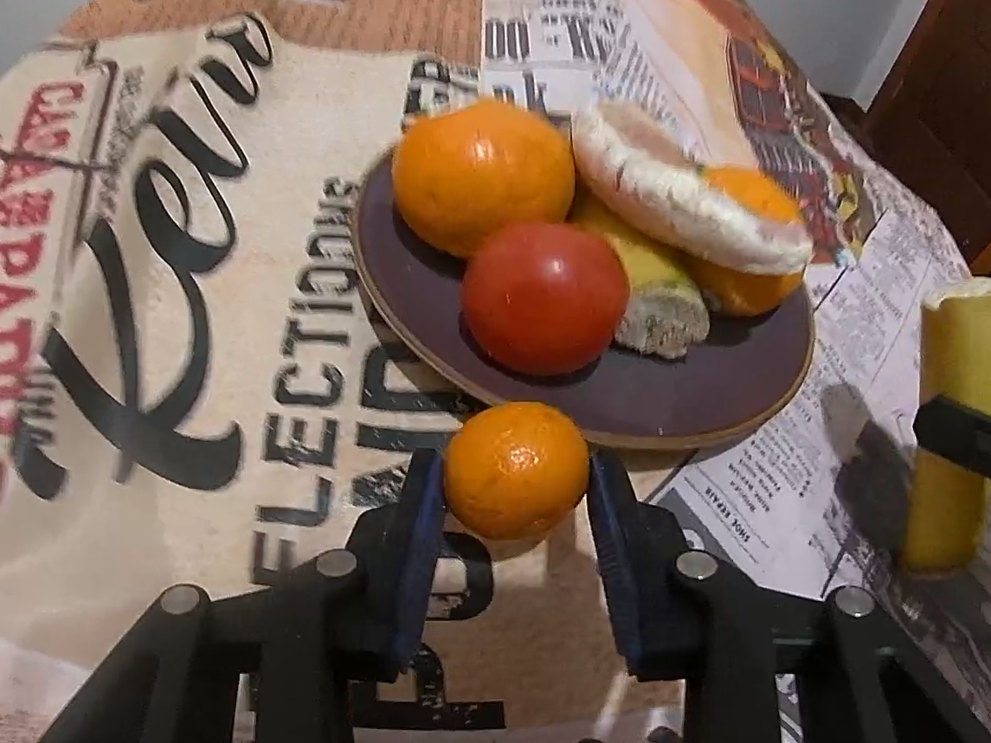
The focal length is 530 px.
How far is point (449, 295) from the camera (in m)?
0.184
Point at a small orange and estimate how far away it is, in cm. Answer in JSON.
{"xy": [482, 167], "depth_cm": 16.5}
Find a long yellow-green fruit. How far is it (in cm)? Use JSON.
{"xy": [968, 319], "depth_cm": 12.0}
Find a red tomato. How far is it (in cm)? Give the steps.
Location: (544, 291)
Opposite edges: (468, 263), (613, 329)
Size in the image = √((613 − 468)² + (329 − 263)²) = 159 px
Real size ≈ 4.6 cm
Distance = focal length × real size / size in the image = 530 × 4.6 / 159 = 15.3 cm
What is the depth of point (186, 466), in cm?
13.7
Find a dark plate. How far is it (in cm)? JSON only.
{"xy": [732, 381], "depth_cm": 18.4}
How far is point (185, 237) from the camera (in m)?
0.182
